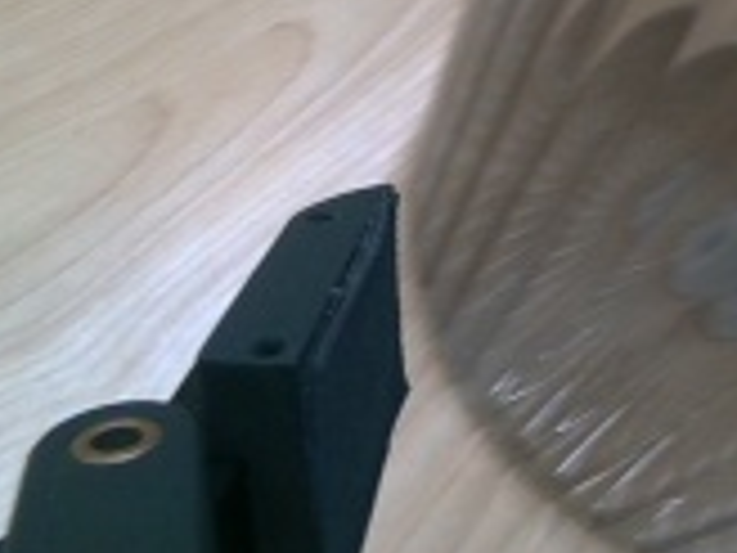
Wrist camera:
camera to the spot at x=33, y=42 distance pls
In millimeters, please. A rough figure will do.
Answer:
231 mm or so.
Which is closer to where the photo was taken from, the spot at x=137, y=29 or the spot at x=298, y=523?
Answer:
The spot at x=298, y=523, it seems.
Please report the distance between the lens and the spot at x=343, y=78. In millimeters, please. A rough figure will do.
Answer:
Depth: 245 mm.
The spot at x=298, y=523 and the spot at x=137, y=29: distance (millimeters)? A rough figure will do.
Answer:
Somewhere around 185 mm.
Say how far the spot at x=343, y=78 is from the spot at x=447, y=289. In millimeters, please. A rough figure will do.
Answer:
Straight line: 67 mm.
